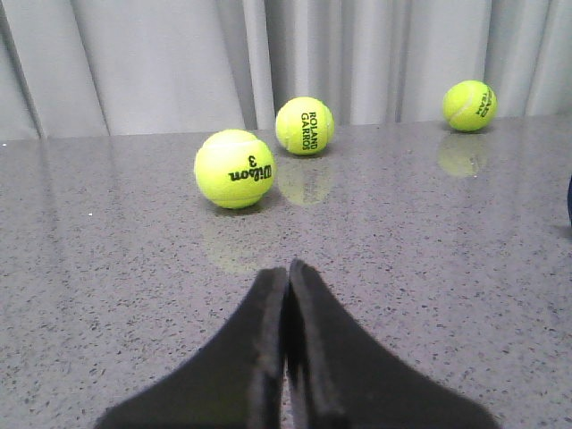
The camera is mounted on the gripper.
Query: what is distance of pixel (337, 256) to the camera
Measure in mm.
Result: approx. 301 millimeters
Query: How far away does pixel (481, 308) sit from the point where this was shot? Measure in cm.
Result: approx. 24.5 centimeters
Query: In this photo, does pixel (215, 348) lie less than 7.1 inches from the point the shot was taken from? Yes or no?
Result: yes
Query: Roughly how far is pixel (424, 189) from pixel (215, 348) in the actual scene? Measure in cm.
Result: approx. 36.0 centimeters
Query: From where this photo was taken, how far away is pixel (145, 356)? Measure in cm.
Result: approx. 22.1 centimeters
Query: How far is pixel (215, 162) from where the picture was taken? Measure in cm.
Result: approx. 34.8 centimeters
